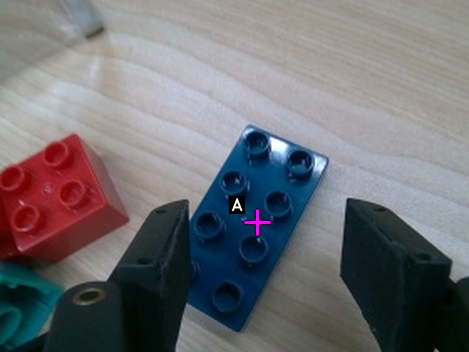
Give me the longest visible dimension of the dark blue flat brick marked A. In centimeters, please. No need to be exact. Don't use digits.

Six centimetres.

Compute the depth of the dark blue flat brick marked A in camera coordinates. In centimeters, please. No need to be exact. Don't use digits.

Twelve centimetres.

